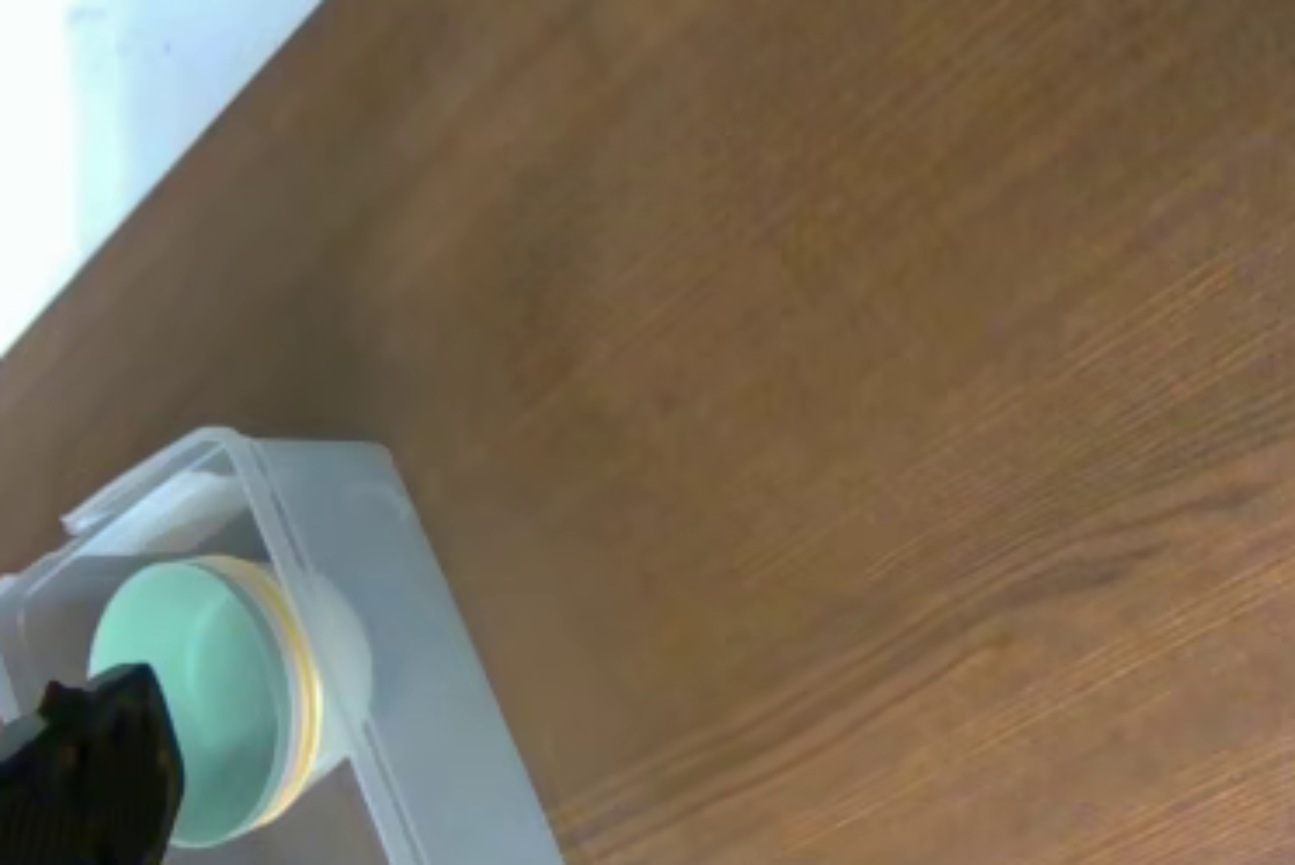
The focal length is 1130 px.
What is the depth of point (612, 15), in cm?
48.6
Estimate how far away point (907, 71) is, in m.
0.427
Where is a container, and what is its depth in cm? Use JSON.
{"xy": [404, 852], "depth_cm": 40.9}
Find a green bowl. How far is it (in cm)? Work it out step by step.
Location: (182, 623)
Edge pixels: (143, 569), (259, 818)
Size in the image = sqrt((259 - 143)**2 + (818 - 569)**2) = 275 px
Real size ~ 11.7 cm
Depth = focal length * real size / size in the image = 1130 * 11.7 / 275 = 48.1 cm
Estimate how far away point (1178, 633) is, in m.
0.375
